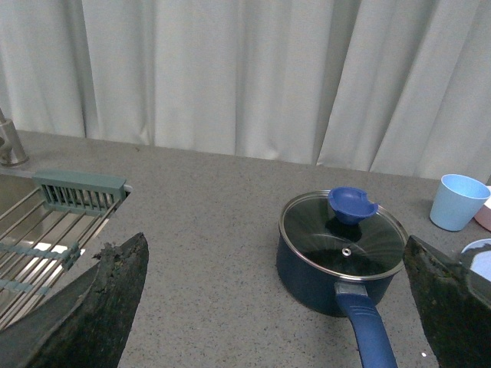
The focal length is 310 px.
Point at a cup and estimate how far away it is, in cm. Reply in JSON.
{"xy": [461, 195], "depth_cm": 50.7}
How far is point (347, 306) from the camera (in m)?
0.309
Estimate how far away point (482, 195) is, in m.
0.532
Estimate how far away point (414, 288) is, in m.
0.092
